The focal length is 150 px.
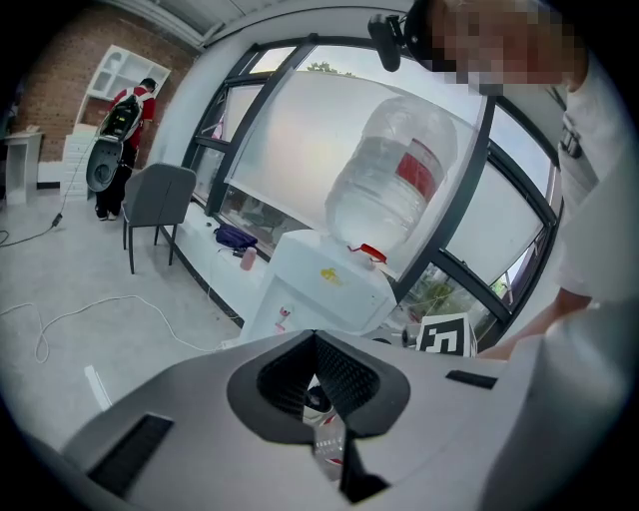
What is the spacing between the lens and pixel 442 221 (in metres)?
0.668

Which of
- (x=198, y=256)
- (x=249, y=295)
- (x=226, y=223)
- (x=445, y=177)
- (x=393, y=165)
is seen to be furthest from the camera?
(x=226, y=223)

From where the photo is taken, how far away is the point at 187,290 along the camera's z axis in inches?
35.32

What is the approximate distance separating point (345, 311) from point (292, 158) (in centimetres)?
111.3

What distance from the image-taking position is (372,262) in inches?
15.38

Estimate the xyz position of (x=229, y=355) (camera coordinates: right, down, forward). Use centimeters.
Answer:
(-4.8, 5.5, 6.6)

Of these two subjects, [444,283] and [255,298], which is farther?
[444,283]

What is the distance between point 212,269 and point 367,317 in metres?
1.047

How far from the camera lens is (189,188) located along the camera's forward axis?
71.4 centimetres

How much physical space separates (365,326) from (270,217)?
3.589 ft

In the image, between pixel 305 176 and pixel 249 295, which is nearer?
pixel 249 295

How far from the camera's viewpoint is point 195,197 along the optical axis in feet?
4.381

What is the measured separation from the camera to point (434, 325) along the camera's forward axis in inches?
5.66

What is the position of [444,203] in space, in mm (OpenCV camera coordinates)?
(755, -315, 721)

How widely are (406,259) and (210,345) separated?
4.228 feet

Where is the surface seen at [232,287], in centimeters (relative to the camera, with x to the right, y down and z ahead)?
(-55.1, 20.7, 87.7)

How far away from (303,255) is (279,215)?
0.917 meters

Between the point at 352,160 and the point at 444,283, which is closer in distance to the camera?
the point at 352,160

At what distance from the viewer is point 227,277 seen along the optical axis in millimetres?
879

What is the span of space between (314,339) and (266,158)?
134.9 cm

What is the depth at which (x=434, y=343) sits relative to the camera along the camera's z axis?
0.423 ft

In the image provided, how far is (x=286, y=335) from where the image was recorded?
0.096 metres

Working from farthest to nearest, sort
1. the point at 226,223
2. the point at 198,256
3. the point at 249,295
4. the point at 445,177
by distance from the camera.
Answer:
1. the point at 226,223
2. the point at 198,256
3. the point at 249,295
4. the point at 445,177
